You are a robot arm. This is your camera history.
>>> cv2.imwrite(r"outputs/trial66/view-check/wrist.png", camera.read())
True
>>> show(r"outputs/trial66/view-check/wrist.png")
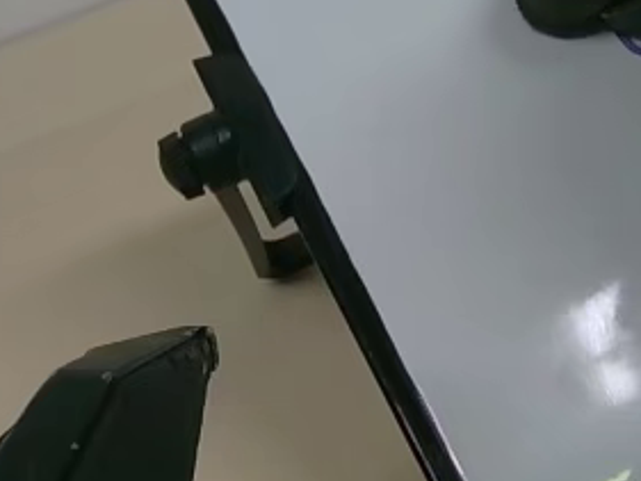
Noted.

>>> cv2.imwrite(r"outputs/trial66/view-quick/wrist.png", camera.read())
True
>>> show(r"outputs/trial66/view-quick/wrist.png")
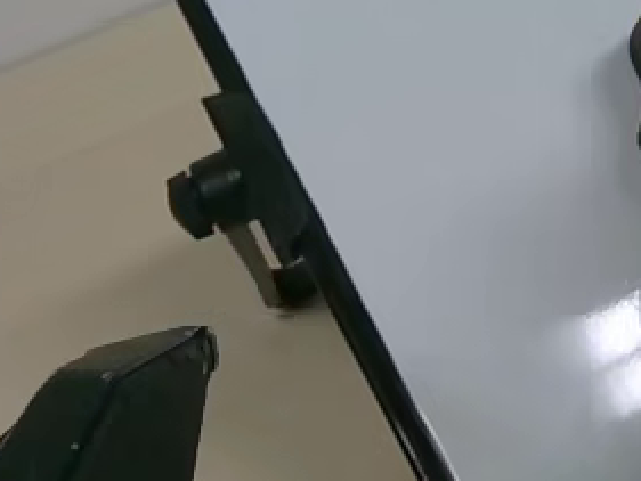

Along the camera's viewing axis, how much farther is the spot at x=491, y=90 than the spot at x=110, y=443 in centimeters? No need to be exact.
8 cm
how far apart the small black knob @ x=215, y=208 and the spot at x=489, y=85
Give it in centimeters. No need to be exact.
5 cm
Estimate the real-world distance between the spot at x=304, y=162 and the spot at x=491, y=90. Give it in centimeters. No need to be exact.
4 cm
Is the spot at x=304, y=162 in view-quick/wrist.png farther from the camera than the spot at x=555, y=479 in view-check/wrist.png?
yes
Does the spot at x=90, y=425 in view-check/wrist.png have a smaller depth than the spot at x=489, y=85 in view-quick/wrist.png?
yes
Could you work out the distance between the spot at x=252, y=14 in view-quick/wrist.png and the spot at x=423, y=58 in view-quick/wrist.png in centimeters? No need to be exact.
3 cm
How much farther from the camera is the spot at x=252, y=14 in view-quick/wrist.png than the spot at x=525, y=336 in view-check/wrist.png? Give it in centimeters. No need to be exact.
3 cm
